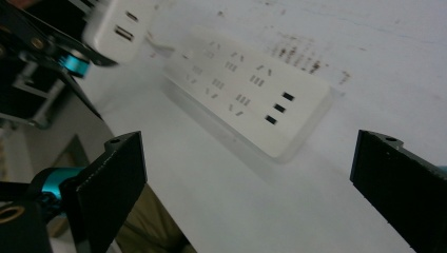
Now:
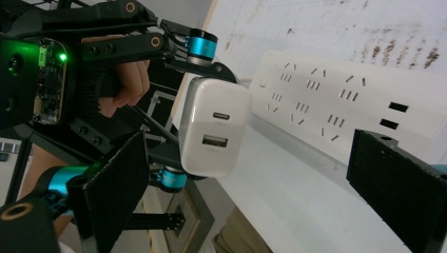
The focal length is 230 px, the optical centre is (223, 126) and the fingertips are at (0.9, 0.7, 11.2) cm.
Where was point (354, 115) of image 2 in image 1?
[258, 97]
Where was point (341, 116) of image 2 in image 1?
[247, 97]
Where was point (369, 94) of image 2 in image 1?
[271, 83]
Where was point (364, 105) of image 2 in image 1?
[266, 91]
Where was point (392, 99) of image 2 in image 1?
[286, 90]
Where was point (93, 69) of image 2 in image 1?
out of view
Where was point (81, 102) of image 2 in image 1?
out of view
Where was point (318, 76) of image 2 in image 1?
[237, 60]
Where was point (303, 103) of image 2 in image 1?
[219, 80]
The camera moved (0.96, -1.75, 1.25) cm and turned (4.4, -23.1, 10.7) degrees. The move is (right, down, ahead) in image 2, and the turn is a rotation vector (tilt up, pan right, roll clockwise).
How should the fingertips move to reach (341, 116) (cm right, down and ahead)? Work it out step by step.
In image 1: (247, 97)
Lens distortion: small
With the camera's turn undone = (247, 97) rotated by (-4.4, 23.1, -10.7) degrees = (344, 98)
Shift in y = 98 - 116 = -18 px
Pixels from centre = 98 - 126 = -28 px
Depth = (focal length * move down - pixels from centre * move ahead) / shift = (230 * (-1.75) - (-28) * 1.25) / (-18) = (-402.5 - (-35)) / (-18) = -367.5 / (-18) = 20.4 cm
Right of the camera = (x - centre x) * depth / focal length = (341 - 223) * 20.4 / 230 = 10.5 cm
Down from the camera = (y - centre y) * depth / focal length = (116 - 126) * 20.4 / 230 = -0.9 cm
From the fingertips = (right, down, depth) - fingertips = (10.5, -0.9, 20.4) - (0.9, 0.7, 11.2) = (9.6, -1.6, 9.2) cm
If I closed now, would that point be between the fingertips? no
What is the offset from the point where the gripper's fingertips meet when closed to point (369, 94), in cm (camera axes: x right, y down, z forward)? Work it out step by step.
In image 1: (271, 83)
Lens distortion: small
With the camera's turn undone = (271, 83) rotated by (-4.4, 23.1, -10.7) degrees = (372, 76)
Shift in y = 76 - 94 = -18 px
Pixels from centre = 76 - 126 = -50 px
Depth = (focal length * move down - pixels from centre * move ahead) / shift = (230 * (-1.75) - (-50) * 1.25) / (-18) = (-402.5 - (-62.5)) / (-18) = -340 / (-18) = 18.9 cm
Right of the camera = (x - centre x) * depth / focal length = (369 - 223) * 18.9 / 230 = 12.0 cm
Down from the camera = (y - centre y) * depth / focal length = (94 - 126) * 18.9 / 230 = -2.6 cm
From the fingertips = (right, down, depth) - fingertips = (12.0, -2.6, 18.9) - (0.9, 0.7, 11.2) = (11.1, -3.3, 7.7) cm
If I closed now, would that point be between the fingertips? no
